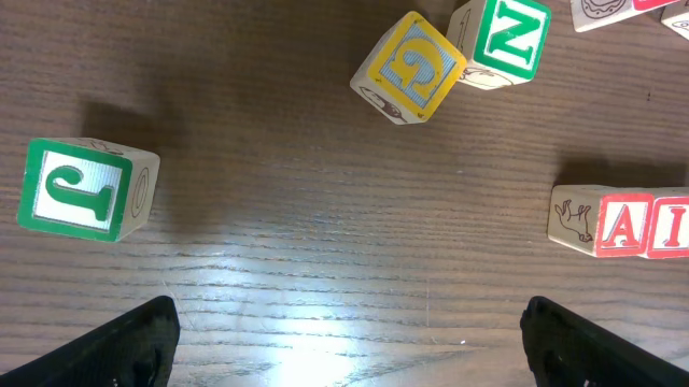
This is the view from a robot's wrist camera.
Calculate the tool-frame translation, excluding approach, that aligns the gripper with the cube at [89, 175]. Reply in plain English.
The sideways and vertical offset from the gripper's axis to the cube at [89, 175] is 8.3 cm left and 2.8 cm up.
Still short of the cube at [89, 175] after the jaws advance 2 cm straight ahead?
yep
